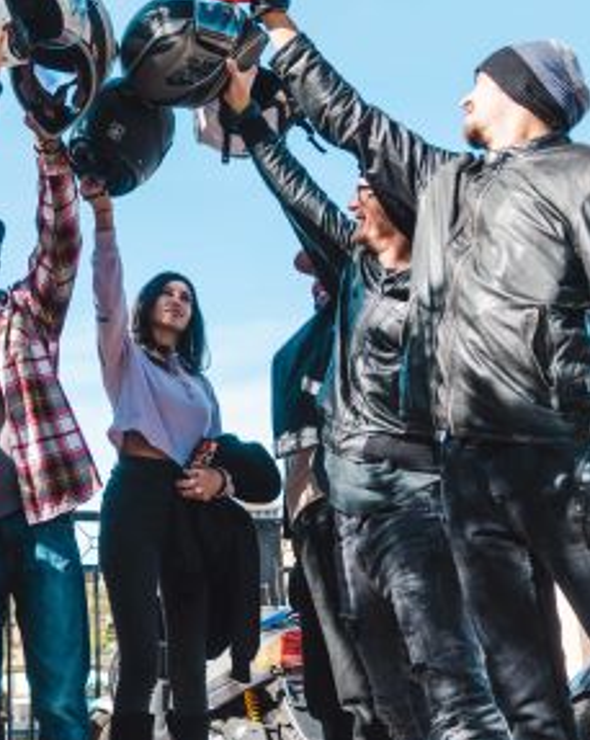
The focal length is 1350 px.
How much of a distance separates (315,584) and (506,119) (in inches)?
87.6

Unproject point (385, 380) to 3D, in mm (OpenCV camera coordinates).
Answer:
(285, 32, 4381)

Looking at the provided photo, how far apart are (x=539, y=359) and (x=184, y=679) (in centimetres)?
251

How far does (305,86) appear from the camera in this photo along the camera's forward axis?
3.81 m

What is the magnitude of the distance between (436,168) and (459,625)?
4.28 ft

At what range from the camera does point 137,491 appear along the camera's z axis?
16.1 feet

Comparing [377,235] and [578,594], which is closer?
[578,594]

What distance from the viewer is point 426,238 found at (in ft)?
11.5

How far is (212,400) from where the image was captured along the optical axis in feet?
17.6

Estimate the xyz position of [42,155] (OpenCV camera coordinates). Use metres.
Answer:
(-0.84, -0.71, 4.44)

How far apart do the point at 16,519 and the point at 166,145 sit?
56.5 inches

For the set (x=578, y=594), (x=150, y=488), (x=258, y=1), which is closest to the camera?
(x=578, y=594)

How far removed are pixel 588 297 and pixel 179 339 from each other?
2.47m

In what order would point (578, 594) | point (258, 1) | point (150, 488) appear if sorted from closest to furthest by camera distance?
point (578, 594) < point (258, 1) < point (150, 488)

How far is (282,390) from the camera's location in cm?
540

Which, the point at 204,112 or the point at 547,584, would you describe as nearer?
the point at 547,584

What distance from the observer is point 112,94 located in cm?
460

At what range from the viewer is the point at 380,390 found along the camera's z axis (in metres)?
4.37

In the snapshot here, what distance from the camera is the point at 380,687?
4481 mm

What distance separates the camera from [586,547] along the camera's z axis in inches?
120

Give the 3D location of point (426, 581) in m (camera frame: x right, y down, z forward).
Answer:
(0.38, 0.62, 4.03)

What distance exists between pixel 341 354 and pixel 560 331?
4.66 ft

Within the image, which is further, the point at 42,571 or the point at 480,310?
the point at 42,571
